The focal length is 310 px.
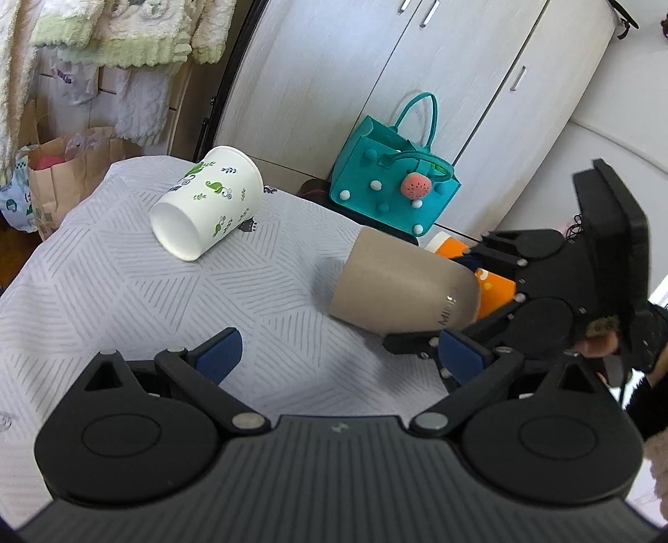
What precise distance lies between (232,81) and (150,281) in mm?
708

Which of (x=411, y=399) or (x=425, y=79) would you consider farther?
(x=425, y=79)

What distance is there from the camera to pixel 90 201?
0.678 feet

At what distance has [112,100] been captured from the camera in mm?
743

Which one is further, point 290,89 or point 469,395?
point 290,89

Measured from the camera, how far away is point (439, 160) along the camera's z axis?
651 millimetres

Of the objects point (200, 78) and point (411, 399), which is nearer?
point (411, 399)

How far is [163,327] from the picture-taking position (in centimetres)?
17.3

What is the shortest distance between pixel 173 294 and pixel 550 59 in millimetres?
1168

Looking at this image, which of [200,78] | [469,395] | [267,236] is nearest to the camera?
[469,395]

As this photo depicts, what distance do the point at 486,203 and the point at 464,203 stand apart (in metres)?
0.099

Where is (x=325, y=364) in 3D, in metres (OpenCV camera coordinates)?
(-0.009, 0.075, 0.214)

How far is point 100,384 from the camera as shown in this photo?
0.215 feet

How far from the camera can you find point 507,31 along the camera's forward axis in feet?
2.080

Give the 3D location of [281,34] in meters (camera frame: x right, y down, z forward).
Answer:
(-0.141, -0.561, 0.623)

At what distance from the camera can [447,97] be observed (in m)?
0.776

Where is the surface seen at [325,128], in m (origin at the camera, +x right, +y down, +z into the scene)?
(-0.036, -0.357, 0.806)

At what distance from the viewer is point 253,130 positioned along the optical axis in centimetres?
78.2

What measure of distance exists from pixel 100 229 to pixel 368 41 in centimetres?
75.9

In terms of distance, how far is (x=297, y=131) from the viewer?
0.802 m

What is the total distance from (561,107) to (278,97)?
967mm

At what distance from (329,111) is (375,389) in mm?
749

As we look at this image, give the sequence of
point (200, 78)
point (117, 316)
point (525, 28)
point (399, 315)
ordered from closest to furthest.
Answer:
1. point (117, 316)
2. point (399, 315)
3. point (525, 28)
4. point (200, 78)
